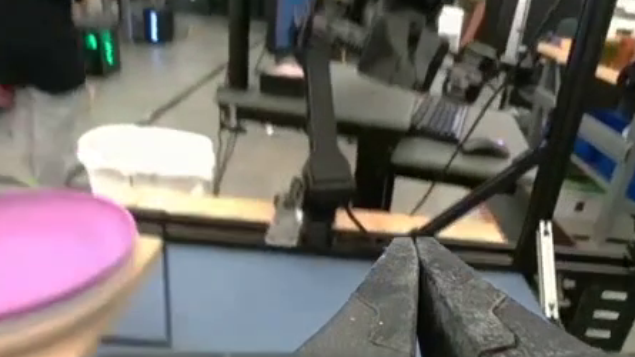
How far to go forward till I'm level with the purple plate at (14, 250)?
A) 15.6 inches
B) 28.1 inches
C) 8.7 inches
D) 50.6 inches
C

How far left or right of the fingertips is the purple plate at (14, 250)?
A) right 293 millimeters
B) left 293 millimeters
B

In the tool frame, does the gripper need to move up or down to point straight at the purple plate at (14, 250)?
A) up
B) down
B

